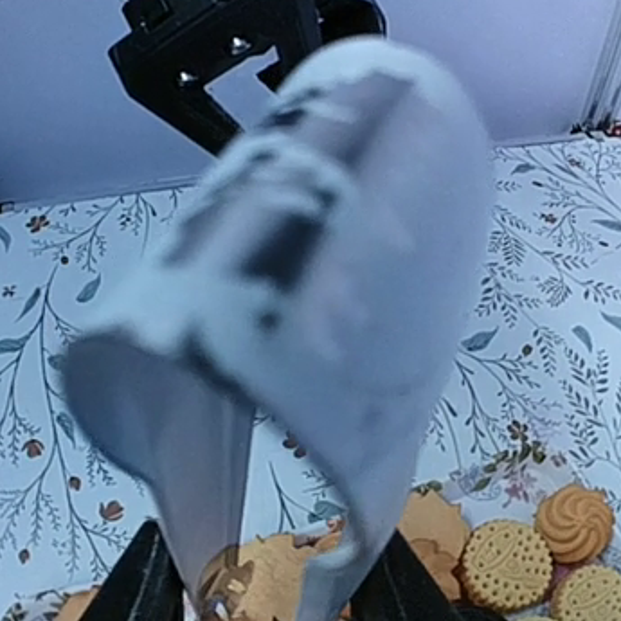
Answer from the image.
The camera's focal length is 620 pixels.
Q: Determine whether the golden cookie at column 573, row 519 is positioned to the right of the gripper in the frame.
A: yes
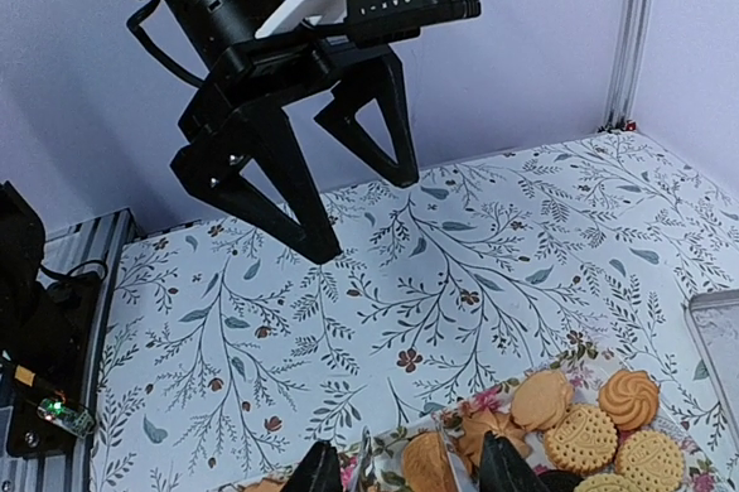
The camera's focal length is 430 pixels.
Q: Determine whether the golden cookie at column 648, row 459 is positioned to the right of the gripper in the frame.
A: yes
